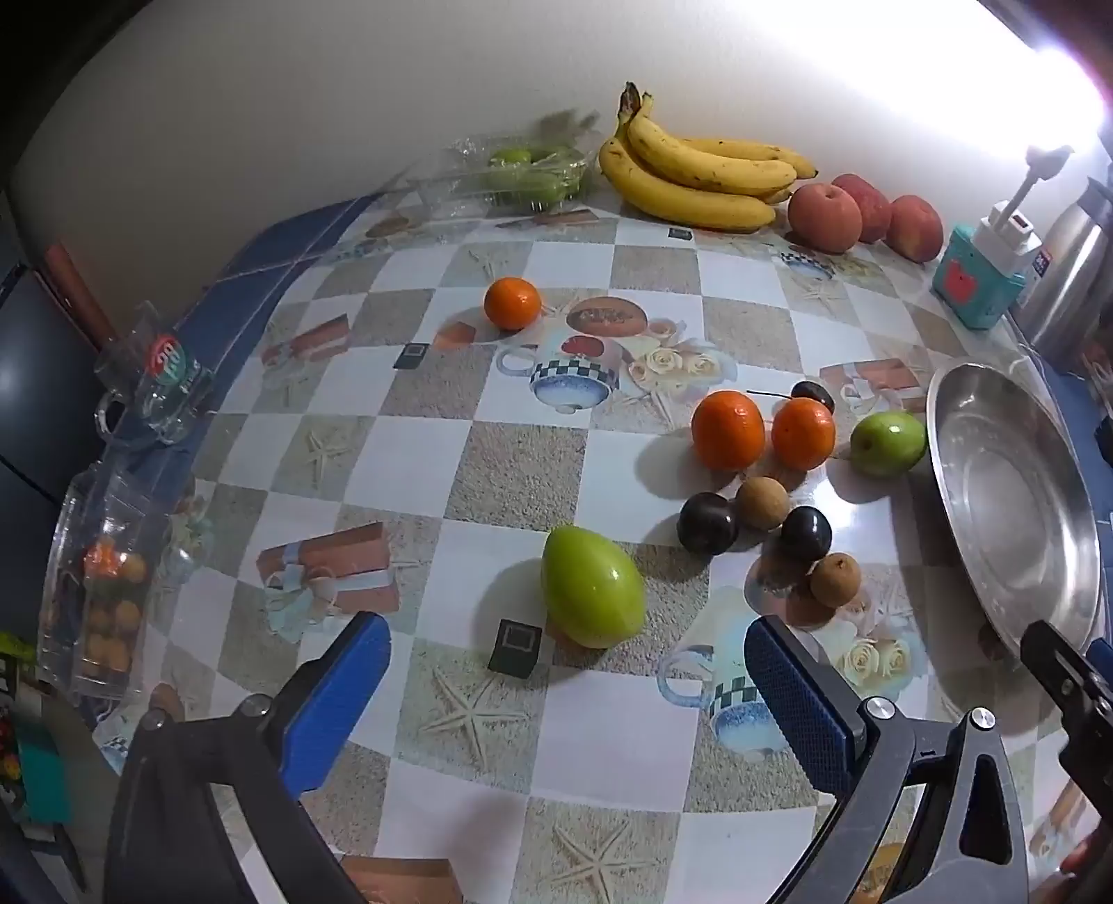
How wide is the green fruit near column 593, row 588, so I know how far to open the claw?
Around 3.9 centimeters
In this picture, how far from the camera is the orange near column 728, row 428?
Around 18.5 centimeters
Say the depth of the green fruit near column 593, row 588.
Around 15.6 centimeters
